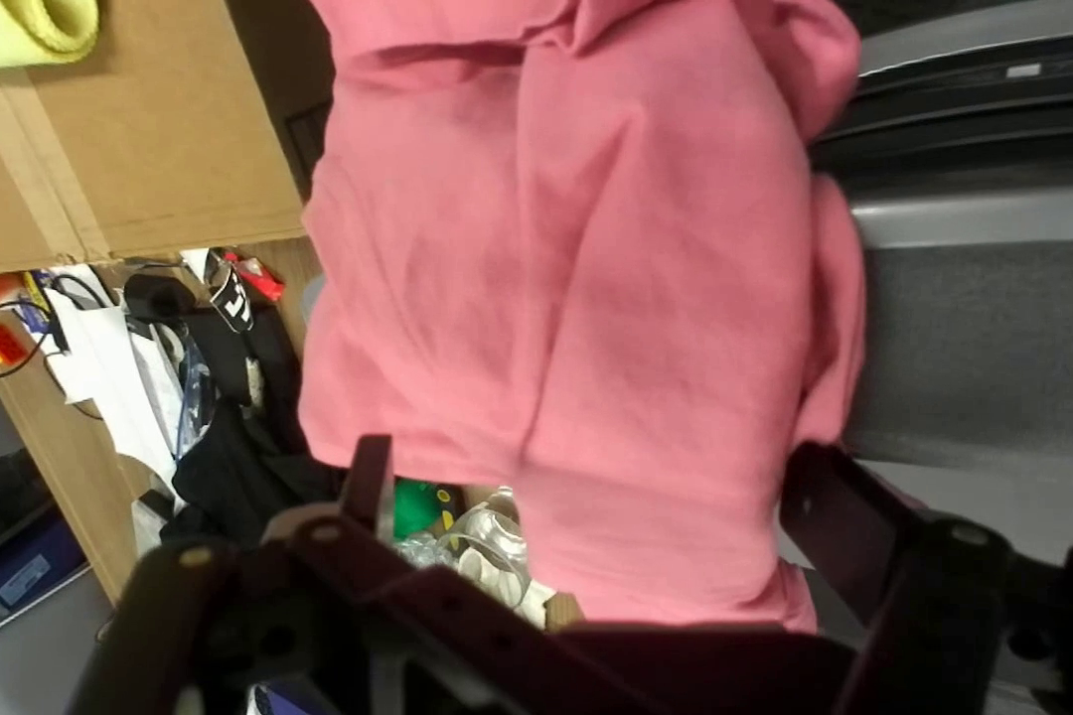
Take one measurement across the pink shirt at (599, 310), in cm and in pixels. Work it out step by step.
Physical size ≈ 12.6 cm
Edges: (318, 303), (865, 317)
Size in the image = √((865 − 318)² + (317 − 303)²) = 547 px
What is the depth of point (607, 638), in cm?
9.5
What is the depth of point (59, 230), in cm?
41.8
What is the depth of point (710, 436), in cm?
14.0
